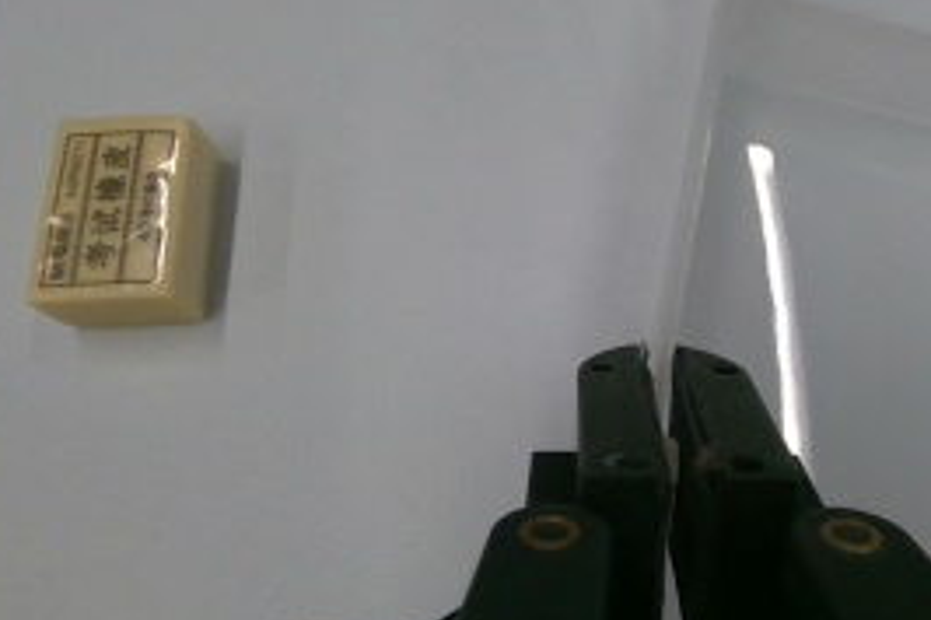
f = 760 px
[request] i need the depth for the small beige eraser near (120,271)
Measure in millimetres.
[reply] 117 mm.
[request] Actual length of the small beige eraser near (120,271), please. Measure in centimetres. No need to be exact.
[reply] 3 cm.
